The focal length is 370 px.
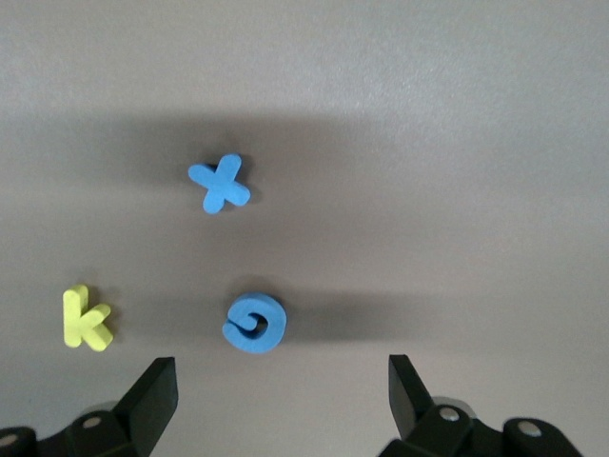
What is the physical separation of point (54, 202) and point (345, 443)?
0.209 meters

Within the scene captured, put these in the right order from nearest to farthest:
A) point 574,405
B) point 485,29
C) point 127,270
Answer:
1. point 485,29
2. point 127,270
3. point 574,405

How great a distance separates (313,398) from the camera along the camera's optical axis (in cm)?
21.1

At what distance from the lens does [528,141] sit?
0.558ft

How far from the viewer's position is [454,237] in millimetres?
183

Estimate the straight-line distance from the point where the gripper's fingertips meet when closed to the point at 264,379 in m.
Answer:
0.052

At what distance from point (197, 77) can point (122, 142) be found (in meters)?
0.047

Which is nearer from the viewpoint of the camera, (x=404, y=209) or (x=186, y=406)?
(x=404, y=209)

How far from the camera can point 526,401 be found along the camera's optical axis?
0.692 feet

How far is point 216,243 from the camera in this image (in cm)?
18.5

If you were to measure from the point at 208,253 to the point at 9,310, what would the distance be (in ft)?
0.378

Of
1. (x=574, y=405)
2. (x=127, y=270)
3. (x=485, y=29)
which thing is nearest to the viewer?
(x=485, y=29)

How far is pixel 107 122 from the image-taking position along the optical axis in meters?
0.169

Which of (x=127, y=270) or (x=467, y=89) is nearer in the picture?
(x=467, y=89)

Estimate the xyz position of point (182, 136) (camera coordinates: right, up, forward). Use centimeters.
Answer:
(-5.8, 4.3, 17.1)

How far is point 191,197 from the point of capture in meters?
0.179

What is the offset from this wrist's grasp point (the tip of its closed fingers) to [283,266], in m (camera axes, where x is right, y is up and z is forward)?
(-0.001, 0.041, 0.025)

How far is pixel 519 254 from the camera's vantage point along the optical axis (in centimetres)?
18.6

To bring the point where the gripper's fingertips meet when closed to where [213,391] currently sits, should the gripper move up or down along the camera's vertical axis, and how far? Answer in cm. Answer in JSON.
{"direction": "down", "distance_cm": 3.3}

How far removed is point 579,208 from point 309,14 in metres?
0.157

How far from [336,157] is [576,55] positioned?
113 millimetres

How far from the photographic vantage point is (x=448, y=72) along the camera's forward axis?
162mm

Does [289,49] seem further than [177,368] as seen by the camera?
No

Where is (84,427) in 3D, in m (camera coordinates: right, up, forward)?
(-0.062, -0.055, 0.101)

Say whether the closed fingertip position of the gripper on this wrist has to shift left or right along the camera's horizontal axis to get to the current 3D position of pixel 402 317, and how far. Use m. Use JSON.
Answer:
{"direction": "right", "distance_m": 0.062}

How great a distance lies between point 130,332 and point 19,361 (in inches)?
2.67

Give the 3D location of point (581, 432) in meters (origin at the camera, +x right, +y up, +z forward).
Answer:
(0.163, -0.120, 0.216)
